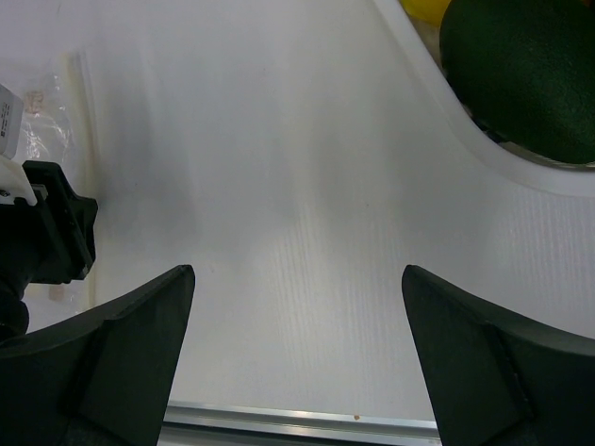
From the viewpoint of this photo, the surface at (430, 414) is 28.0 centimetres away.
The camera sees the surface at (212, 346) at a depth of 33.9 centimetres.
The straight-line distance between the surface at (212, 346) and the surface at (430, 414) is 19.3 centimetres.
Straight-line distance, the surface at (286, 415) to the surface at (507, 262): 22.2 centimetres.
